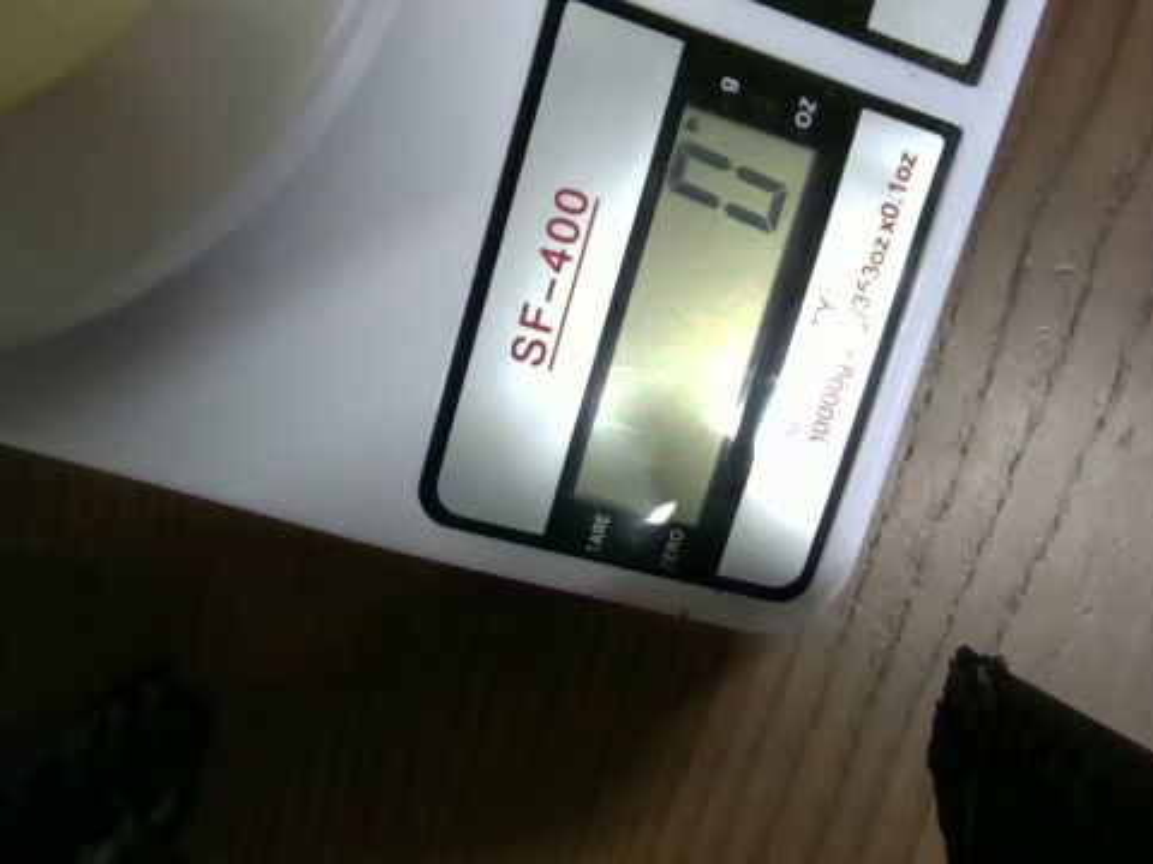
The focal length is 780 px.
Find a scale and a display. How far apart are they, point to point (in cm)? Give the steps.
Scale: at (534, 358), depth ≈ 9.9 cm
Display: at (736, 176), depth ≈ 10.0 cm
Gap across the image ≈ 3.5 cm
Depth gap = 10.0 - 9.9 = 0.1 cm
Total distance = √(gap across the image² + depth gap²) = √(3.5² + 0.1²) = 3.5 cm
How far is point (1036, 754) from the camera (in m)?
0.08
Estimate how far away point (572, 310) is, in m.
0.10
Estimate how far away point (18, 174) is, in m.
0.08
